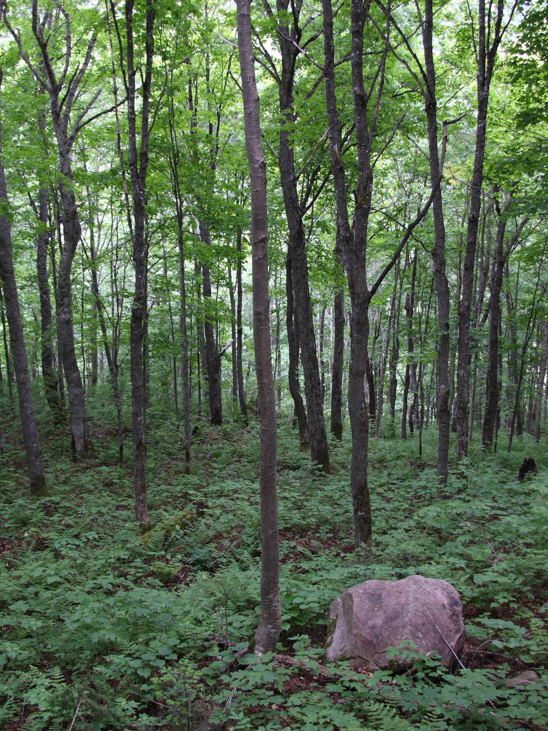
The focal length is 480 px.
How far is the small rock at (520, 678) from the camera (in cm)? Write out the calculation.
Opposite edges: (505, 681), (539, 675)
Actual size ≈ 26.5 cm
Apparent size = sqrt((539 - 505)^2 + (681 - 675)^2) = 35 px
Distance = focal length * actual size / apparent size = 480 * 26.5 / 35 = 363.4 cm
